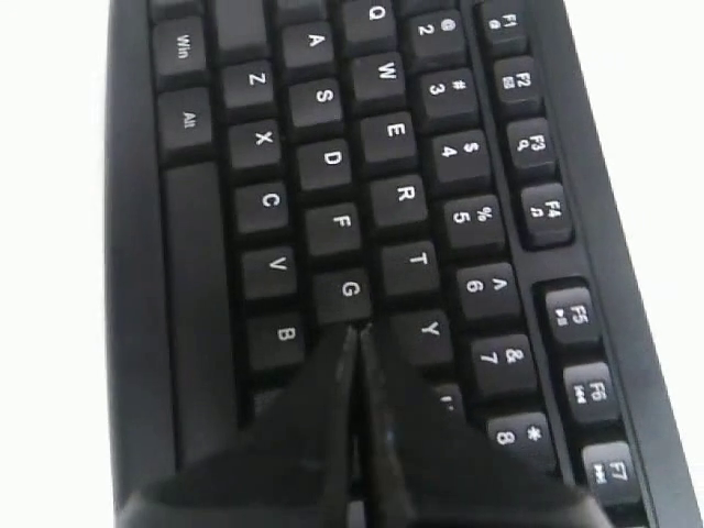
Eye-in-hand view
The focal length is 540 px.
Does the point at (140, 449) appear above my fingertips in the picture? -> no
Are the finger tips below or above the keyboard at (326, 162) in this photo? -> below
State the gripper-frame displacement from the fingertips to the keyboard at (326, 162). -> 8 mm left / 42 mm up / 49 mm forward
